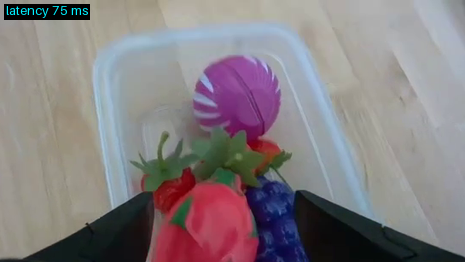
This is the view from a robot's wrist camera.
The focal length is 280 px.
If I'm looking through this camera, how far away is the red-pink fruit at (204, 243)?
112 mm
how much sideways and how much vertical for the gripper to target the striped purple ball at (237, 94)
right by 12 mm; up by 34 mm
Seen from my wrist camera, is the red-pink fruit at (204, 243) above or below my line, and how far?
down by 17 mm
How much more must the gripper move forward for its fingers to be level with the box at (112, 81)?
105 mm
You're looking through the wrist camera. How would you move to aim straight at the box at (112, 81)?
left by 70 mm; up by 36 mm
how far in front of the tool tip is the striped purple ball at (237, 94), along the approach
59 mm
